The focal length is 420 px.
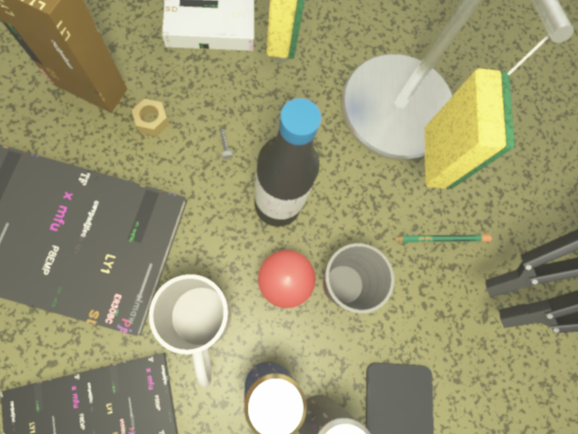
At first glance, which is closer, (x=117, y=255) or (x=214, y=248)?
(x=117, y=255)

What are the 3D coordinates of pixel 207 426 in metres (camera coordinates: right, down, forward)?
(-0.091, 0.232, 0.462)

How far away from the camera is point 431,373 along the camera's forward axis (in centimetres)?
49.3

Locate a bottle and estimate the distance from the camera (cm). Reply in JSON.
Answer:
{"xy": [288, 165], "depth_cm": 36.1}

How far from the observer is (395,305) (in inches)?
20.34

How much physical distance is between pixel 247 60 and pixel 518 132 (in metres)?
0.391

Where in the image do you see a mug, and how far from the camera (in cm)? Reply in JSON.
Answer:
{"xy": [191, 319], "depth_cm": 48.4}

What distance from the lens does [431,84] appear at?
0.585 metres

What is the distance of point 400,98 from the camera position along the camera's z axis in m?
0.552

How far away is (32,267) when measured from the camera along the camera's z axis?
467 mm

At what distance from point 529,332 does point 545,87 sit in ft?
1.148

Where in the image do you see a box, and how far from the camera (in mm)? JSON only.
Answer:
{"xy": [208, 6], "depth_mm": 566}

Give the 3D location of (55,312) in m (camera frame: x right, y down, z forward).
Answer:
(-0.258, 0.106, 0.457)

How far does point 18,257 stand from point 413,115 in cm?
51.6

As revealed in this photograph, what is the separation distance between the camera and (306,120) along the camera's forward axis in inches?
12.26

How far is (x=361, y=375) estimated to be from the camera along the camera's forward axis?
1.615ft

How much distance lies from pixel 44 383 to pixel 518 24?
79.3 centimetres

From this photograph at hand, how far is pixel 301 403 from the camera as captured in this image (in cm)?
35.3

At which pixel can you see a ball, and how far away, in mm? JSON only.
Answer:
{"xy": [286, 279], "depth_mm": 446}
